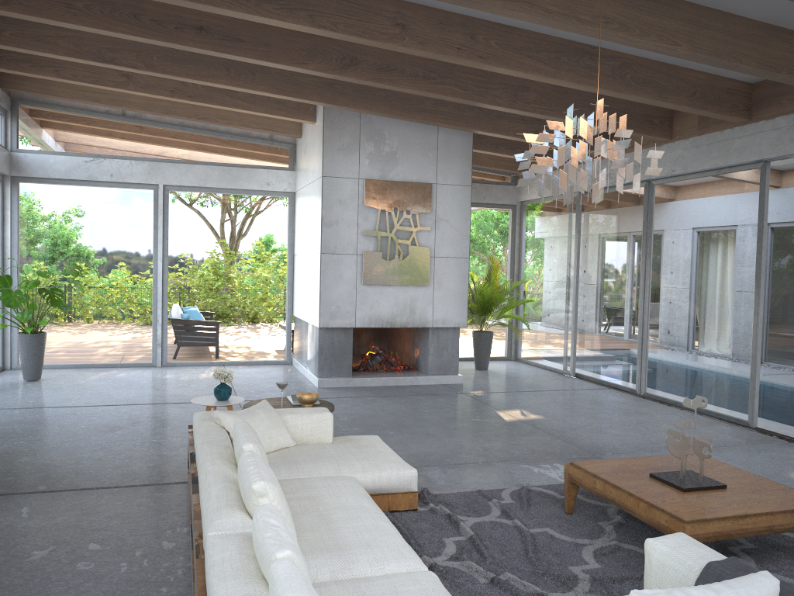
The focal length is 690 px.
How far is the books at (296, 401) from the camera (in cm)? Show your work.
Opposite edges: (287, 397), (318, 396)
Physical span ≈ 25.5 cm
Span in pixels = √((318 − 287)² + (397 − 396)²) = 31 px
Depth = focal length × physical span ÷ span in pixels = 690 × 25.5 ÷ 31 = 567.6 cm
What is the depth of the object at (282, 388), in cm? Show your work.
Opposite edges: (277, 381), (281, 408)
Physical span ≈ 20.6 cm
Span in pixels = √((281 − 277)² + (408 − 381)²) = 27 px
Depth = focal length × physical span ÷ span in pixels = 690 × 20.6 ÷ 27 = 526.4 cm
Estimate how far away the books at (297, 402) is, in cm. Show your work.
Opposite edges: (286, 397), (319, 403)
Physical span ≈ 28.2 cm
Span in pixels = √((319 − 286)² + (403 − 397)²) = 34 px
Depth = focal length × physical span ÷ span in pixels = 690 × 28.2 ÷ 34 = 572.3 cm
